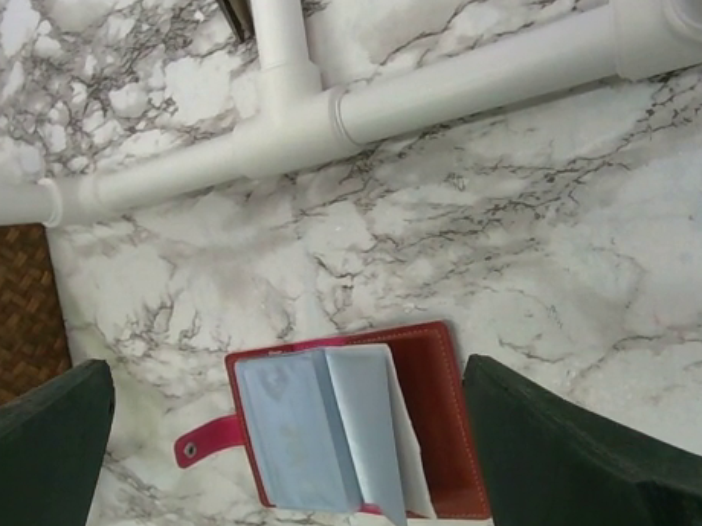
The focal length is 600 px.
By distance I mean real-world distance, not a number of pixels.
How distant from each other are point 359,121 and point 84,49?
25.5 centimetres

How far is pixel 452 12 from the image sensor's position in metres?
0.281

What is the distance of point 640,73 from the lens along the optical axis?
0.241 metres

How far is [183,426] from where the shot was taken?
16.61 inches

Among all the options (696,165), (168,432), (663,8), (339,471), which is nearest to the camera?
(663,8)

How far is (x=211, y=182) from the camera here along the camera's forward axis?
35.2 centimetres

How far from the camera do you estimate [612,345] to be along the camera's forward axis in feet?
0.866

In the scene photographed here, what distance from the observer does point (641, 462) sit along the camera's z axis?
0.267 feet

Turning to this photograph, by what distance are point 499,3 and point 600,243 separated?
11.3 centimetres

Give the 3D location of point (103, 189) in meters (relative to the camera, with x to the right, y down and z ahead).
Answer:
(-0.163, -0.048, 0.386)

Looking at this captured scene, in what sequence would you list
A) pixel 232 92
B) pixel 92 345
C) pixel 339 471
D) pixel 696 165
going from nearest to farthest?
pixel 696 165 < pixel 339 471 < pixel 232 92 < pixel 92 345

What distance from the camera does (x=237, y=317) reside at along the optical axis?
379 millimetres

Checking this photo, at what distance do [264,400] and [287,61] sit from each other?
19.3cm

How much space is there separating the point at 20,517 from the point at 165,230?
323 mm

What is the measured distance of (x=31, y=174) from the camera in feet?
1.571

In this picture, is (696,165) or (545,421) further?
(696,165)

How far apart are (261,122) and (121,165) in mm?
161

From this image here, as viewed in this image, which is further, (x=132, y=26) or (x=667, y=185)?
(x=132, y=26)

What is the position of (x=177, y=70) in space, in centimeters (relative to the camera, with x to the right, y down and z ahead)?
(-10.9, -12.1, 37.6)

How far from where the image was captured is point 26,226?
0.465 meters

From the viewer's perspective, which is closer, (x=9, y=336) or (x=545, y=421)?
(x=545, y=421)

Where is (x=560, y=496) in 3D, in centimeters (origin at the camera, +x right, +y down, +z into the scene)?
(3.2, 3.6, 9.3)

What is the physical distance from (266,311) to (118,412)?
18.9 cm
